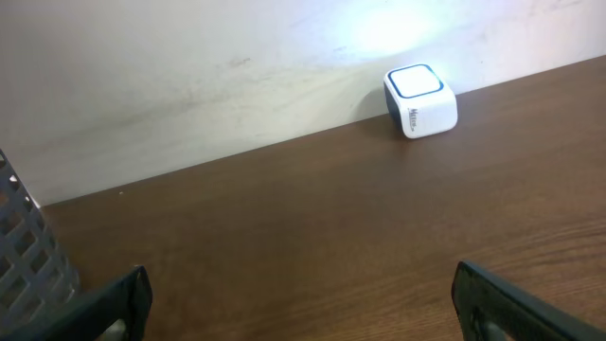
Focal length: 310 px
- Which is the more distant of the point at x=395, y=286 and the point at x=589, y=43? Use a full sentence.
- Between the point at x=395, y=286 and the point at x=589, y=43, the greater distance from the camera belongs to the point at x=589, y=43.
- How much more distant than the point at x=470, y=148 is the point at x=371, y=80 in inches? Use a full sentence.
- With the point at x=470, y=148 set to zero depth, the point at x=371, y=80 sits at 5.9 inches.
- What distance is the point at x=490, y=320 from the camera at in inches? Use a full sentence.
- Measured from the camera, the point at x=490, y=320 is 3.1 inches away.
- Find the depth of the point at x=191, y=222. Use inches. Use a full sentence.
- The estimated depth of the point at x=191, y=222 from the camera is 18.4 inches.
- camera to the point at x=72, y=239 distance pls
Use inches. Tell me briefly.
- The camera depth at the point at x=72, y=239 is 20.2 inches.
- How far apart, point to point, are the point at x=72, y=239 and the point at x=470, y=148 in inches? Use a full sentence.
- The straight-line distance between the point at x=72, y=239 and the point at x=470, y=148 is 25.7 inches.
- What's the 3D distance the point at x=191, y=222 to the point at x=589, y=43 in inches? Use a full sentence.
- The distance separating the point at x=191, y=222 and the point at x=589, y=43 is roughly 31.9 inches.
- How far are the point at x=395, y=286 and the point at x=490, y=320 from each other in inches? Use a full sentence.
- The vector from the point at x=395, y=286 to the point at x=490, y=320 has a length of 8.7 inches.
